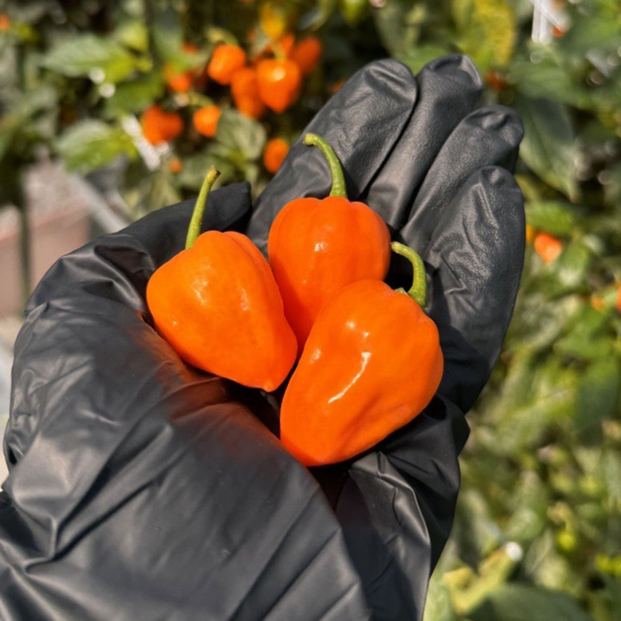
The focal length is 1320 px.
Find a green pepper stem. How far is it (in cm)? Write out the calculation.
Position in the image: (201, 206)
Endpoints: (186, 250), (213, 166)
Size in the image = √((213 - 186)² + (250 - 166)²) = 88 px
True size ≈ 2.0 cm
Distance from the camera = focal length · true size / size in the image = 1320 · 2.0 / 88 = 30.0 cm
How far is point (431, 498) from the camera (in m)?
0.294
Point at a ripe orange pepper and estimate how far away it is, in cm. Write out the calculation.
Position in the image: (362, 370)
Endpoints: (302, 462), (423, 266)
Size in the image = √((423 - 302)² + (462 - 266)²) = 230 px
True size ≈ 5.0 cm
Distance from the camera = focal length · true size / size in the image = 1320 · 5.0 / 230 = 28.7 cm
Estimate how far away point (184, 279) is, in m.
0.287
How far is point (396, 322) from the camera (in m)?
0.283
